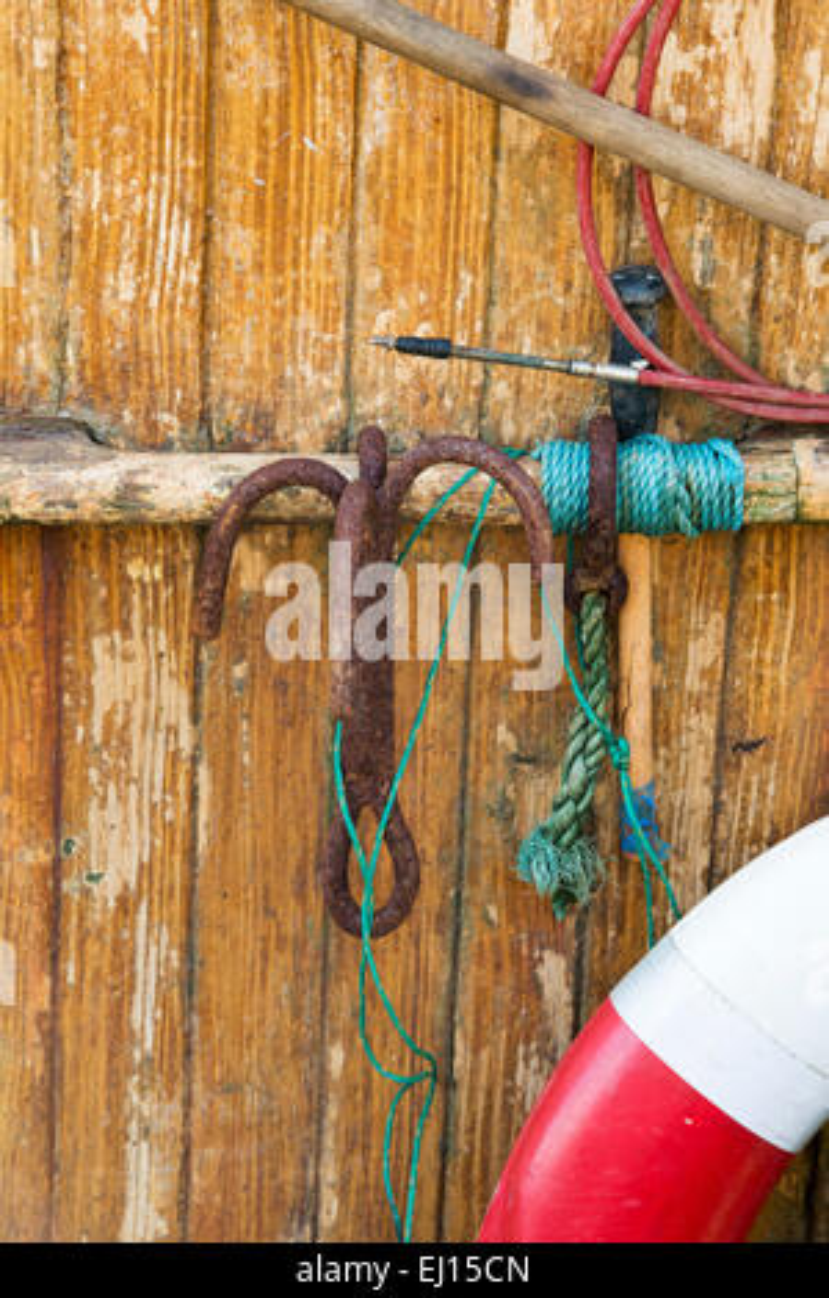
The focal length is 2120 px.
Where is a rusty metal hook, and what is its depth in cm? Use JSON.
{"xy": [355, 672], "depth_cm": 123.5}
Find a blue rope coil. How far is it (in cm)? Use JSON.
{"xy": [650, 487], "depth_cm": 124.3}
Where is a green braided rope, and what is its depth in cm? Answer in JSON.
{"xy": [578, 782], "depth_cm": 130.1}
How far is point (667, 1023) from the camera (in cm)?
124.3
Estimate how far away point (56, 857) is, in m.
1.35
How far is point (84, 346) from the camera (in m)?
1.29
